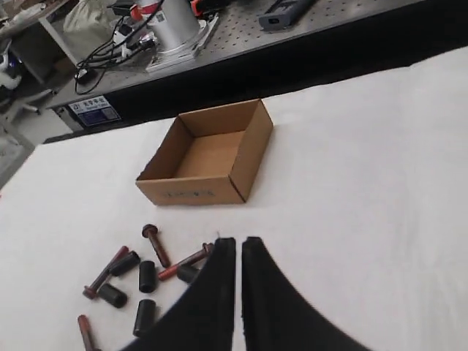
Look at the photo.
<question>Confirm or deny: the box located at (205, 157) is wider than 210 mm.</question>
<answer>No</answer>
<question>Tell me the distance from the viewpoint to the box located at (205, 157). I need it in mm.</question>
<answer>540 mm</answer>
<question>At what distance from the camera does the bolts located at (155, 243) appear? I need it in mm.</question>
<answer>438 mm</answer>
